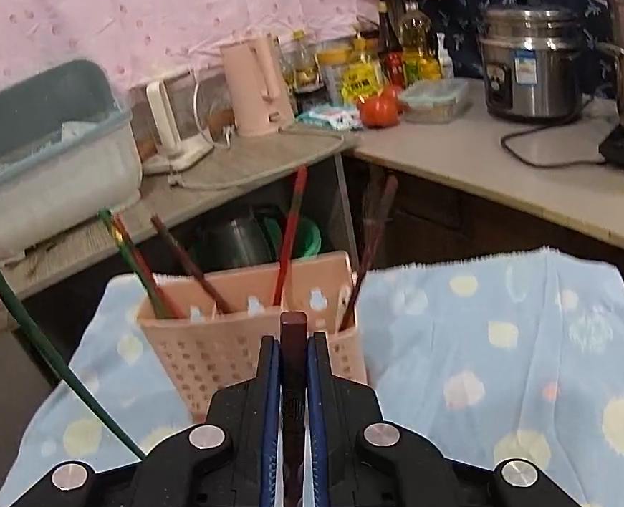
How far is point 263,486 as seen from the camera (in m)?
0.067

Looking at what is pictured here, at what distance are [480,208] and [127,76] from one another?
86.5cm

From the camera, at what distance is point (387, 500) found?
0.212 feet

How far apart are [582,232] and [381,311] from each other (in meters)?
0.376

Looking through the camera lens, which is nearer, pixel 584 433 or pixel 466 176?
pixel 584 433

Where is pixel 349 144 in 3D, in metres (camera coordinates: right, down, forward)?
(0.083, -0.234, 0.937)

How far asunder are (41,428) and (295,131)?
850mm

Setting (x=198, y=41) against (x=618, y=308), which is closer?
(x=618, y=308)

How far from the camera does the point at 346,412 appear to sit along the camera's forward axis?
0.277ft

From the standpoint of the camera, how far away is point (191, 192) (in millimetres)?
851

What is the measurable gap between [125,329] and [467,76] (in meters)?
1.313

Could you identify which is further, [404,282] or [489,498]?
[404,282]

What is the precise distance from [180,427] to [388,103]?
0.863m

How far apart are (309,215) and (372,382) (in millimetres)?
762

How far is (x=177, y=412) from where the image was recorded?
0.453 metres

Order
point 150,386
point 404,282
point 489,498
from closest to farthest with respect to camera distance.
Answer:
point 489,498
point 150,386
point 404,282

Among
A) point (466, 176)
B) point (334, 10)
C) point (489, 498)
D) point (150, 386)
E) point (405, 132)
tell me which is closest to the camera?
point (489, 498)

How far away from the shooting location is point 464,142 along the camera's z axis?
878mm

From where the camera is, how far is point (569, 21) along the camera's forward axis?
756 millimetres

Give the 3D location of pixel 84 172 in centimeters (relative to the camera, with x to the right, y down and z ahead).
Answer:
(-42.7, -15.1, 74.8)

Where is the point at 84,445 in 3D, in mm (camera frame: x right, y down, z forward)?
(-253, 219, 420)

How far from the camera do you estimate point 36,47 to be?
2.662 ft

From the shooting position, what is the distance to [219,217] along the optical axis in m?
1.005
